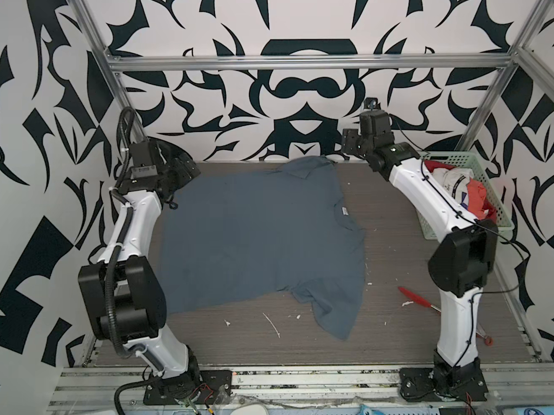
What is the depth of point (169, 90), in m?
1.04
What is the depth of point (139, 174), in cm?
68.0
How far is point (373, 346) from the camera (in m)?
0.81
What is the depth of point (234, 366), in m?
0.79
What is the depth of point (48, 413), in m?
0.72
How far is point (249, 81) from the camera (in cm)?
102.4
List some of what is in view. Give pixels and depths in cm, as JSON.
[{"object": "horizontal aluminium frame bar", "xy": [110, 57], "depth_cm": 93.6}, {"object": "aluminium base rail", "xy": [77, 386], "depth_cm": 76.7}]
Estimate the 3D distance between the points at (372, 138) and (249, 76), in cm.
51.0
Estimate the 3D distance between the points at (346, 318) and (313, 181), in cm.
50.3
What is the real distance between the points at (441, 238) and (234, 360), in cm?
58.2
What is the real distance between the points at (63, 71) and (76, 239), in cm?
42.3
